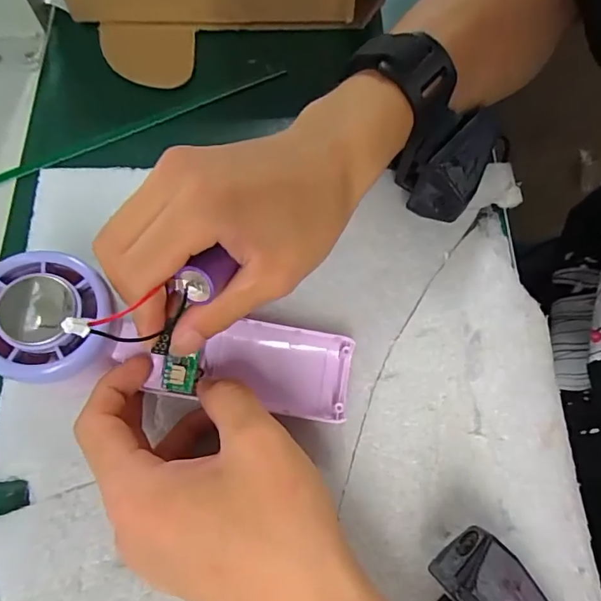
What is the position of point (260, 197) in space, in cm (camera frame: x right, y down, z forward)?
(-1.5, -3.9, 18.2)

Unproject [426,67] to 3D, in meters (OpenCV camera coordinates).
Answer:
(0.062, -0.113, 0.235)

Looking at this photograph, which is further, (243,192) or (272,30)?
(272,30)

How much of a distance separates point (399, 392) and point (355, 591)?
0.107 meters

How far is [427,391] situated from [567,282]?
7.11 inches

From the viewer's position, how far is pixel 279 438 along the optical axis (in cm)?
16.9

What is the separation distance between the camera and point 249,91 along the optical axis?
325 mm

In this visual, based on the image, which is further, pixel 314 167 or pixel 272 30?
pixel 272 30

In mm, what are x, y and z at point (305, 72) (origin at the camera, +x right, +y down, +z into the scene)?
(4, -155, 329)

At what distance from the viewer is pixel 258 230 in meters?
0.185

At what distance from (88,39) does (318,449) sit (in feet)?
1.086

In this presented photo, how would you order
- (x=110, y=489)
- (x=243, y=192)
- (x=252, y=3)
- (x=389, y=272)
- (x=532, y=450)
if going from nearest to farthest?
(x=110, y=489)
(x=243, y=192)
(x=532, y=450)
(x=389, y=272)
(x=252, y=3)

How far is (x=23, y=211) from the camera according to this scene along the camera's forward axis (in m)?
0.297

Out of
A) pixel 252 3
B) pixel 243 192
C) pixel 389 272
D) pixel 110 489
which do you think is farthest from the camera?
pixel 252 3

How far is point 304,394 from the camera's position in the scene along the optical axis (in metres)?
0.232

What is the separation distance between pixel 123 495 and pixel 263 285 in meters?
0.097

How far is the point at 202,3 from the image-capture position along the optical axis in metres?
0.328

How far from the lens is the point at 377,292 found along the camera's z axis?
25.6 centimetres

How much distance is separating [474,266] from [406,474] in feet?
0.391

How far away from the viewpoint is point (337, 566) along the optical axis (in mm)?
144

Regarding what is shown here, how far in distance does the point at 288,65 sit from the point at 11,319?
248 mm

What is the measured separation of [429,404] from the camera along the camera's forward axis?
0.230 meters

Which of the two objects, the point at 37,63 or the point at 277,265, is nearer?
the point at 277,265
